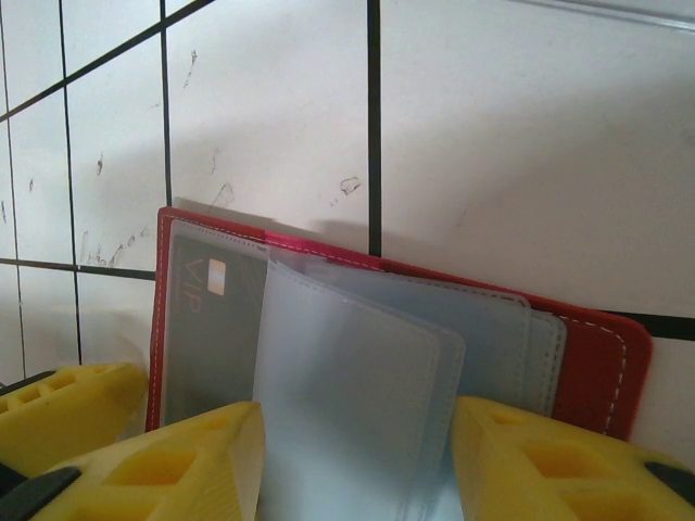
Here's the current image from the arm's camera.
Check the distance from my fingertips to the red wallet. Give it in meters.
Distance from the fingertips to the red wallet: 0.053 m.
